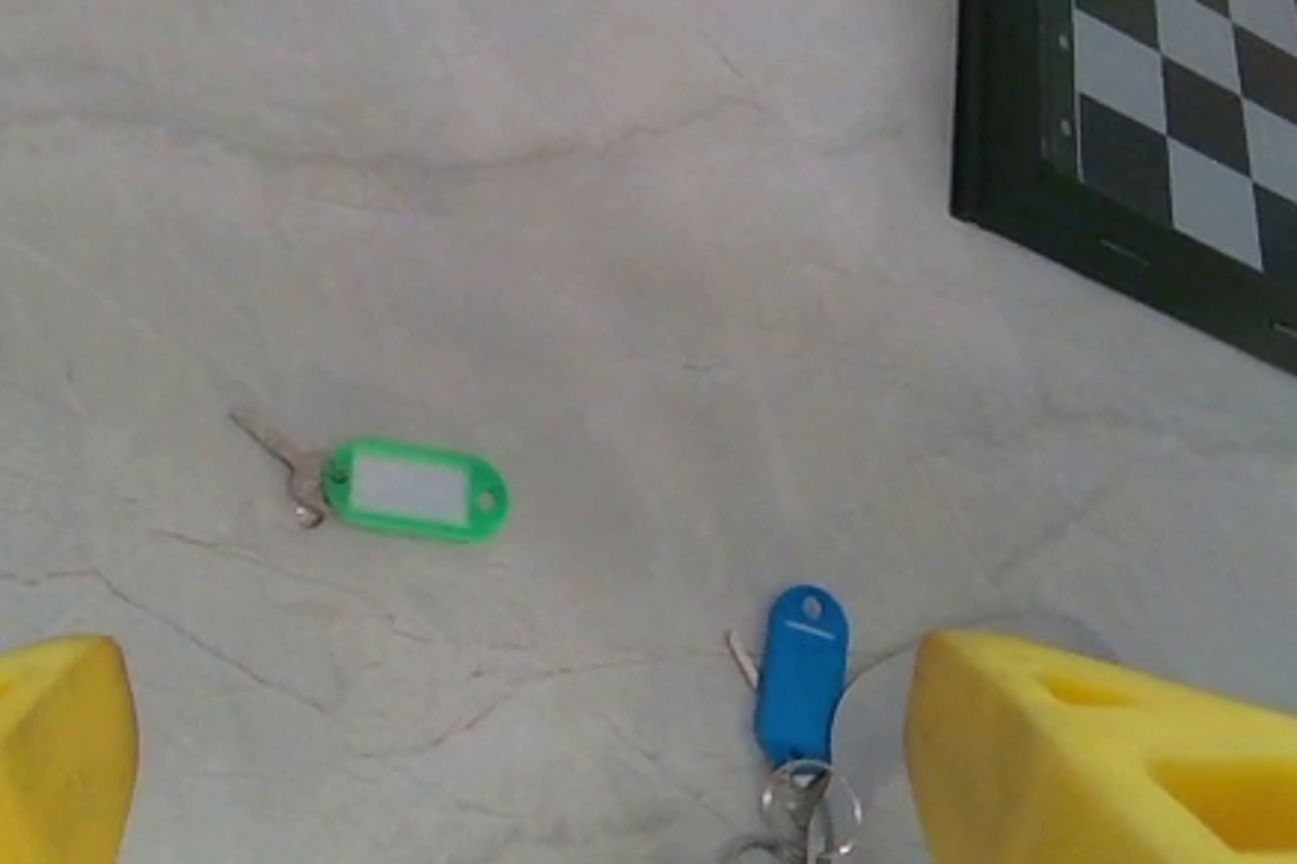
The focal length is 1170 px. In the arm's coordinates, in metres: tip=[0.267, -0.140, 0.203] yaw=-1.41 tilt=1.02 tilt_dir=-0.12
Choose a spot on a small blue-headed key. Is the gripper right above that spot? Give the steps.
Small blue-headed key: pixel (799, 657)
Spot straight below the gripper: (151, 825)
Error right in the image ≈ 0.161 m
Error up in the image ≈ 0.043 m
Image right, in the arm's axes = (cos(yaw), sin(yaw)) = (cos(-1.41), sin(-1.41)) = (0.160, -0.987)
Image up, in the arm's axes = (-sin(yaw), cos(yaw)) = (0.987, 0.160)
Move = error right * image right + error up * image up = 0.161 * (0.160, -0.987) + 0.043 * (0.987, 0.160) = (0.068, -0.152) m
Target = tip + move = (0.267, -0.140) + (0.068, -0.152) = (0.335, -0.292) m
Distance to move = sqrt(0.068^2 + (-0.152)^2) = 0.167 m
Lined up (within 0.02 m)? 0.167 >= 0.02, so no
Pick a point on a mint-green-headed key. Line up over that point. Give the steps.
Mint-green-headed key: pixel (414, 491)
Spot straight below the gripper: (151, 825)
Error right in the image ≈ 0.053 m
Error up in the image ≈ 0.077 m
Image right, in the arm's axes = (cos(yaw), sin(yaw)) = (cos(-1.41), sin(-1.41)) = (0.160, -0.987)
Image up, in the arm's axes = (-sin(yaw), cos(yaw)) = (0.987, 0.160)
Move = error right * image right + error up * image up = 0.053 * (0.160, -0.987) + 0.077 * (0.987, 0.160) = (0.084, -0.040) m
Target = tip + move = (0.267, -0.140) + (0.084, -0.040) = (0.351, -0.180) m
Distance to move = sqrt(0.084^2 + (-0.040)^2) = 0.093 m
Lined up before the move (within 0.02 m)? 0.093 >= 0.02, so no
